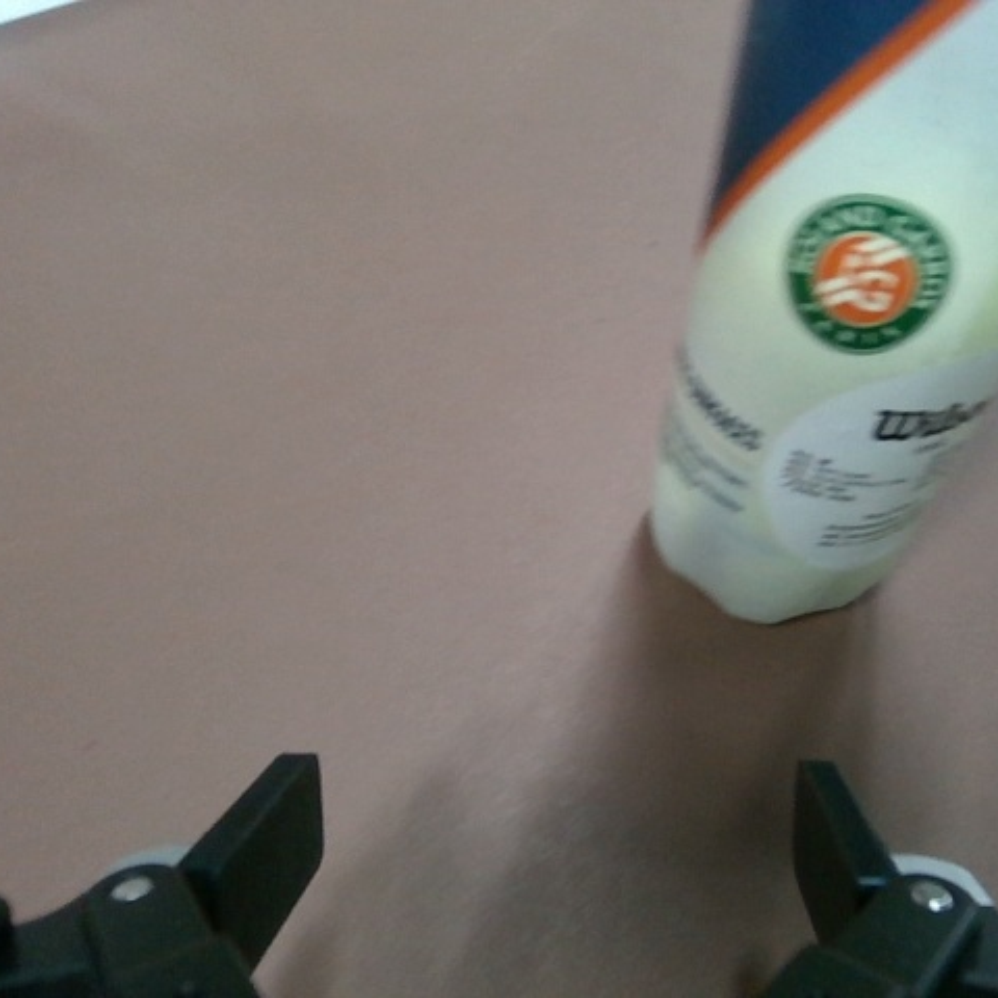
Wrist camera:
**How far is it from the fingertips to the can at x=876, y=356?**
approximately 10.8cm

